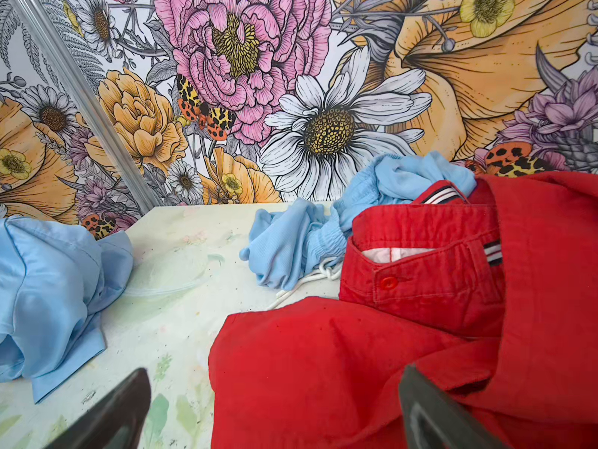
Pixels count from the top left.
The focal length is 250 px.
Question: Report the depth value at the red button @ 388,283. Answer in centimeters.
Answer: About 23.7 centimeters.

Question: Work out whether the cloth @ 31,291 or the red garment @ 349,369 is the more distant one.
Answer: I'd go with the cloth.

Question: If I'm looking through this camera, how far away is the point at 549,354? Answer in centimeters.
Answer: Depth: 16.6 centimeters.

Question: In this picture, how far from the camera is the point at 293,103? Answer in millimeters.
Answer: 498 millimeters from the camera.

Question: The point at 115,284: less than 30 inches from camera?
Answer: Yes.

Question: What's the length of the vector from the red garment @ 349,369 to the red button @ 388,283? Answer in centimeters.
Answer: It comes to 7.9 centimeters.

